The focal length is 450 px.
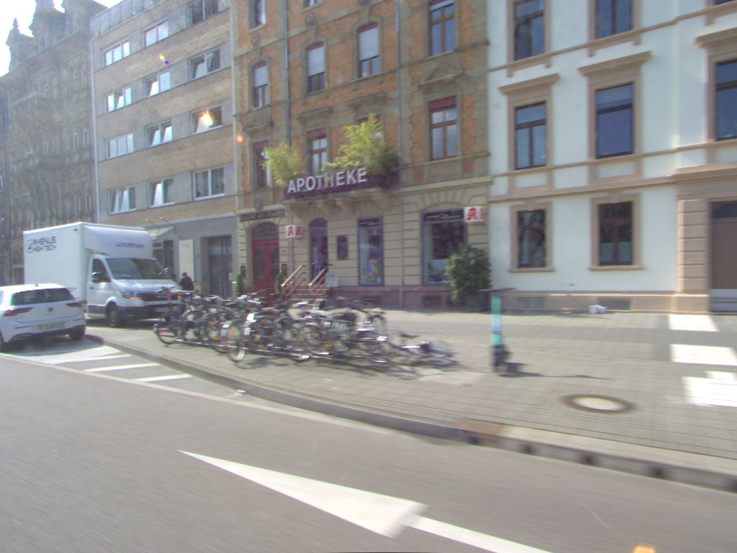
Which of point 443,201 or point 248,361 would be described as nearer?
point 248,361

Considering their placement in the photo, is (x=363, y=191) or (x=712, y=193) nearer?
(x=712, y=193)

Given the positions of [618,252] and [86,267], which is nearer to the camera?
[618,252]

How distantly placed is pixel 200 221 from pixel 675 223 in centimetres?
2170

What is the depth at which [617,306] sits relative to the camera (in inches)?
542

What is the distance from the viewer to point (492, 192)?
627 inches

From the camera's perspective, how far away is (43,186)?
34.0 metres

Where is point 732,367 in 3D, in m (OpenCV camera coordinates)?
(5.71, 1.36, 6.91)

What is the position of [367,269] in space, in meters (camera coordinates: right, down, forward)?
(-0.02, -0.28, 19.52)

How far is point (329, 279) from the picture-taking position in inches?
788

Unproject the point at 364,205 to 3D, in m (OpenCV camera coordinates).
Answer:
(-0.17, -2.78, 18.51)

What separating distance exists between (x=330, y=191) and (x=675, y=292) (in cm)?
1254

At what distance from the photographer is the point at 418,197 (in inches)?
686

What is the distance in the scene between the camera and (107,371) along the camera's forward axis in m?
8.17

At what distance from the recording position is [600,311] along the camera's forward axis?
14.1 m

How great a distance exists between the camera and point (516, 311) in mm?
15486

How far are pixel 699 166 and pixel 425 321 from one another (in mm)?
8883

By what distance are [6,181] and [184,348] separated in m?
40.2

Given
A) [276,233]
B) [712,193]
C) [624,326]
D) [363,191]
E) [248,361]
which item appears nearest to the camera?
[248,361]

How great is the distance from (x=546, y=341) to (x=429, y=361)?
3.35m

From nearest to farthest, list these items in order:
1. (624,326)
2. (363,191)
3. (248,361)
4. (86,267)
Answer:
1. (248,361)
2. (624,326)
3. (86,267)
4. (363,191)

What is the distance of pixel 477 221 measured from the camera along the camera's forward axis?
16315mm

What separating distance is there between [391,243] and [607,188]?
787 cm
